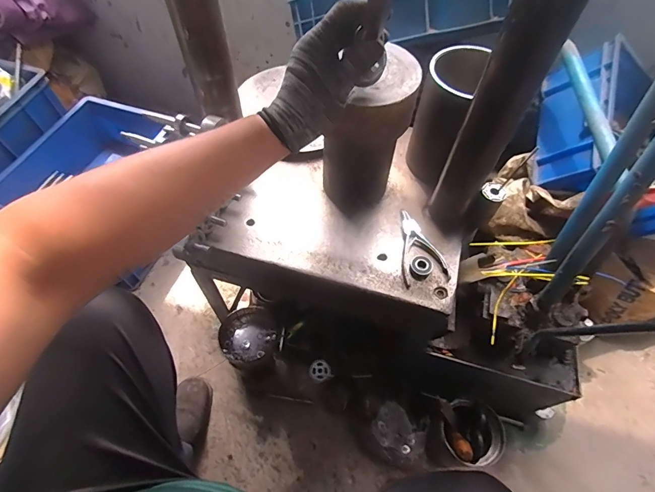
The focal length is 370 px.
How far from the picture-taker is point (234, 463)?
79.6 centimetres

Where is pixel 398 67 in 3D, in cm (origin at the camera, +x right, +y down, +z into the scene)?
(9.3, -23.4, 48.6)

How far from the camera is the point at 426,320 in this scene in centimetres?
89.7

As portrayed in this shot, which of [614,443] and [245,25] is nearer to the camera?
[614,443]

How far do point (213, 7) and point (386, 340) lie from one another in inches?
29.90

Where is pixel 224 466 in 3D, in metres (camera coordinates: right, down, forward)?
(-0.220, 0.473, 0.796)

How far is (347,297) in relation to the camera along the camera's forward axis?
0.984 meters

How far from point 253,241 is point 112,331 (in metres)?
0.232

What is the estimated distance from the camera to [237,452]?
825 millimetres

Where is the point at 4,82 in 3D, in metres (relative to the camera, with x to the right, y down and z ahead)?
(-0.785, -0.396, 0.900)

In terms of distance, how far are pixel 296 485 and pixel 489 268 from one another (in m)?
0.602

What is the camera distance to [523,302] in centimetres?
63.6

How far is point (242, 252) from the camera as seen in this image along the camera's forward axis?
0.590 metres

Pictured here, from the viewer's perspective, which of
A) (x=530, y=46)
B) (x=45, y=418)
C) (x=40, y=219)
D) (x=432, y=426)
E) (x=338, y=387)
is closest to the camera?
(x=40, y=219)

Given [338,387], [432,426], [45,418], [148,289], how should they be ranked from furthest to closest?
[148,289], [338,387], [432,426], [45,418]

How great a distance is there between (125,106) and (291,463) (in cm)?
100.0

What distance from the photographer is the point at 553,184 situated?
728 mm

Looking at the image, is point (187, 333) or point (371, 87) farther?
point (187, 333)

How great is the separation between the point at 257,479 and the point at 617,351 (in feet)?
3.130

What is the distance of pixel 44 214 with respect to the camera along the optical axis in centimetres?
29.7

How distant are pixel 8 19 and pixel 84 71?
29.6cm

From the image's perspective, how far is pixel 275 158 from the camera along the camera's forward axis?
1.281 feet

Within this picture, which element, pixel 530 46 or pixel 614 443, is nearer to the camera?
pixel 530 46
